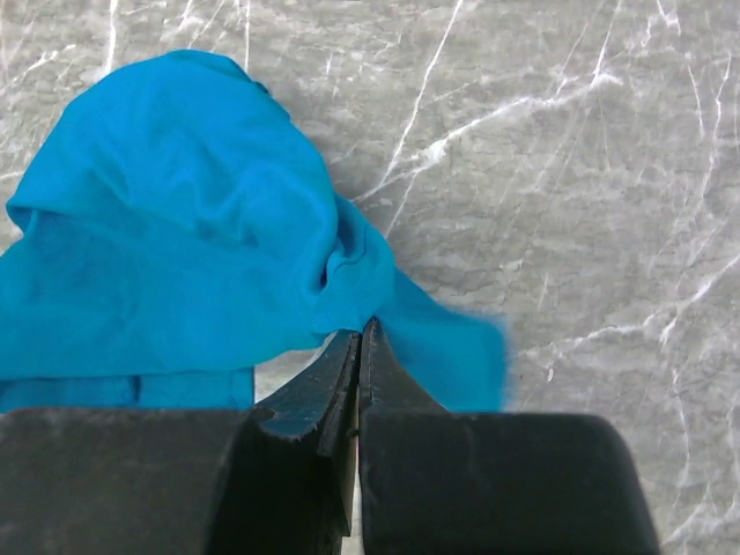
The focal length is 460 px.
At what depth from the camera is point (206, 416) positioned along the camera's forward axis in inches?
1.33

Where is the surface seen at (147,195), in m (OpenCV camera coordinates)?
(-0.149, -0.051, 0.290)

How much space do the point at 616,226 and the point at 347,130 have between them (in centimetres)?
21.5

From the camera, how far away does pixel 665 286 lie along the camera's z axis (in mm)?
334

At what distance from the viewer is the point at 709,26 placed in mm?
345

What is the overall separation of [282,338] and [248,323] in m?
0.026

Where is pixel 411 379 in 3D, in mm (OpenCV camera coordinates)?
(7, 22, 94)

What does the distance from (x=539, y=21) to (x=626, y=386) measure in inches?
11.21

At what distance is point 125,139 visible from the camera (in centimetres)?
29.0

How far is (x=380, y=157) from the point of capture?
0.344 metres

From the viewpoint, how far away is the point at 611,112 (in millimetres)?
343

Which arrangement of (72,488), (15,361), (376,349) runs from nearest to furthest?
(72,488) < (376,349) < (15,361)

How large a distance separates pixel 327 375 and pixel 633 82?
36.3 centimetres

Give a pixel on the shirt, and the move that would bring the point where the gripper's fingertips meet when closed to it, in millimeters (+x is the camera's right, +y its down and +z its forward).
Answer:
(174, 253), offset (-134, -33, 157)

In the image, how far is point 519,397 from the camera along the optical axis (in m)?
0.330

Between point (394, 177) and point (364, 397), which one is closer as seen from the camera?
point (364, 397)

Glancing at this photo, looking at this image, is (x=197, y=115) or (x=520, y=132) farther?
(x=520, y=132)

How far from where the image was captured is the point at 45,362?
0.317 m
